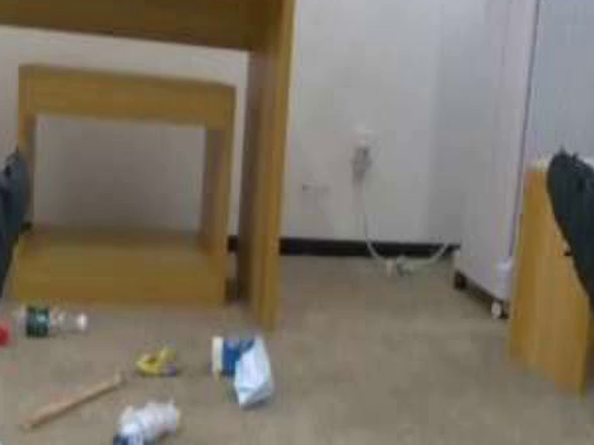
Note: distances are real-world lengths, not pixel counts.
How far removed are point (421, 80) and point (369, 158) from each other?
295 millimetres

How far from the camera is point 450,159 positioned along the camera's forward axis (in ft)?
8.243

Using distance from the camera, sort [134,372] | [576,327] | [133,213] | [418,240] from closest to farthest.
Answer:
1. [134,372]
2. [576,327]
3. [133,213]
4. [418,240]

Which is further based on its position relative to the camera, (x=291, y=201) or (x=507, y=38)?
(x=291, y=201)

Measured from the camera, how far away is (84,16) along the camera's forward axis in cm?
176.0

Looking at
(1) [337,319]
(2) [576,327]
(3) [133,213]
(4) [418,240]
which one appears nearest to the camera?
(2) [576,327]

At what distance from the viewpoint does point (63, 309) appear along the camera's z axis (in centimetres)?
164.6

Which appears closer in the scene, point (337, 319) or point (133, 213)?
point (337, 319)

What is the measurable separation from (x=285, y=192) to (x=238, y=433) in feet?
3.825

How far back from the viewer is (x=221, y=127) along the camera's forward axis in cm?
173.2

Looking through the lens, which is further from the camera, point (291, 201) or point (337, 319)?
point (291, 201)

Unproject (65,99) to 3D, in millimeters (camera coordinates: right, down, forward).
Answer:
(-607, -242, 1598)

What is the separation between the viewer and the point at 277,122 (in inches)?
63.85

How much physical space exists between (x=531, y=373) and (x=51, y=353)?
46.45 inches

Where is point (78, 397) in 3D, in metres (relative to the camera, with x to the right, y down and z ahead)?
(-0.433, 0.258, 1.228)

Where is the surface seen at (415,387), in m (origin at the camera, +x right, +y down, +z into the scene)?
(0.269, 0.285, 1.512)

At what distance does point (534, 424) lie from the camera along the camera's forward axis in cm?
143.9

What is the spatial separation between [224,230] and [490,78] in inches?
36.47

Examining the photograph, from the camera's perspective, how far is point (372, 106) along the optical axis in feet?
7.819

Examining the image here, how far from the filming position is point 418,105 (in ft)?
8.003

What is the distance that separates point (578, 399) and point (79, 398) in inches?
45.14

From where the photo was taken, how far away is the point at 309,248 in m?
2.377

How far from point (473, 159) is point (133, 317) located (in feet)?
3.827
